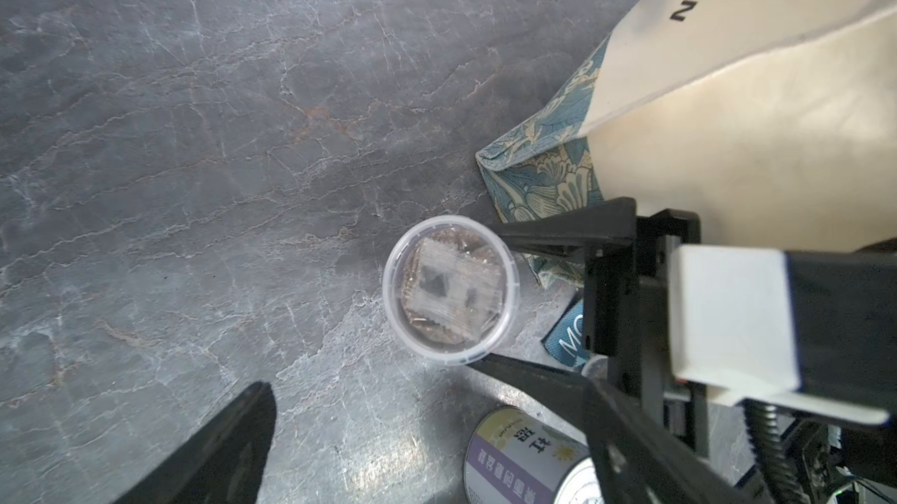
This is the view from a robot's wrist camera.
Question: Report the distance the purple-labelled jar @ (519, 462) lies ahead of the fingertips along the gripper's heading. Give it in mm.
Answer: 56mm

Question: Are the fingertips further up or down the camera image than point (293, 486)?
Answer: up

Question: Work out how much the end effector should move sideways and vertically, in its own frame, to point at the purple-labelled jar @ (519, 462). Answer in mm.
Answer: right: 57mm and down: 137mm

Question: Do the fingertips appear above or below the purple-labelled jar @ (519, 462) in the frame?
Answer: above

